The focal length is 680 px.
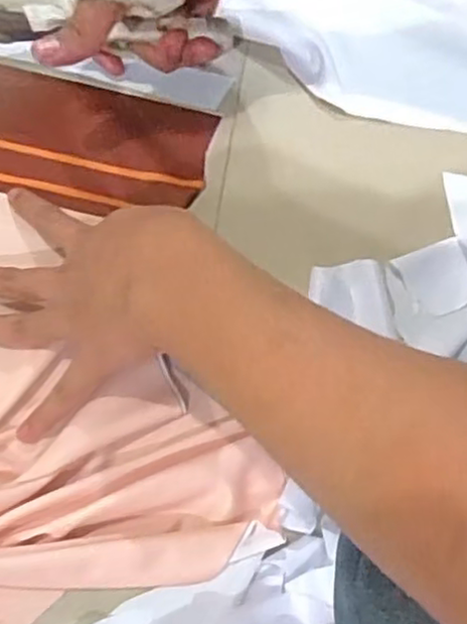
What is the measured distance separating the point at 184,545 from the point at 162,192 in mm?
237

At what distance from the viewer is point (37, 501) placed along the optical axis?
0.395m

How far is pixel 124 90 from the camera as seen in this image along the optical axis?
0.515 m

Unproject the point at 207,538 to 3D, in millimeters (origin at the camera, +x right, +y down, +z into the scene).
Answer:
(-15, 134, 386)

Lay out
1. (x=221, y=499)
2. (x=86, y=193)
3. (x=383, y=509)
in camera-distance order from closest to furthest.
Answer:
(x=383, y=509) → (x=221, y=499) → (x=86, y=193)

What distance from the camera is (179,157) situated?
0.489 m

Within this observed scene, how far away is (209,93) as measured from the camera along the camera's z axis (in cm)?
51.0

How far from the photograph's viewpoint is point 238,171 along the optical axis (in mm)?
484

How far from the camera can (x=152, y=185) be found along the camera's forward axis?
48.4 cm

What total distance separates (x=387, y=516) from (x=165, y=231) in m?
0.165

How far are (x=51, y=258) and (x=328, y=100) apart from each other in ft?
0.736

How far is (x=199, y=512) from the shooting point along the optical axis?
0.399 m

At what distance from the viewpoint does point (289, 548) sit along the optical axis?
0.386m

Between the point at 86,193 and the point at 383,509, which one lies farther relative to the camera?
the point at 86,193

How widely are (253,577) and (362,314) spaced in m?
0.180

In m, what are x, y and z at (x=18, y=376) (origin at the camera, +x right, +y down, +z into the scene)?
(-0.137, 0.043, 0.434)

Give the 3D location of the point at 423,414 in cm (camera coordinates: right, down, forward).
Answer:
(6.5, 3.6, 23.0)

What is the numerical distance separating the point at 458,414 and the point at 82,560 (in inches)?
9.58

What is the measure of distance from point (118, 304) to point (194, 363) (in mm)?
57

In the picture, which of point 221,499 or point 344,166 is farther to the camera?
point 344,166

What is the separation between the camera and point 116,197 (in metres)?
0.485

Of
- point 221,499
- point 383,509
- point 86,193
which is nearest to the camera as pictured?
point 383,509
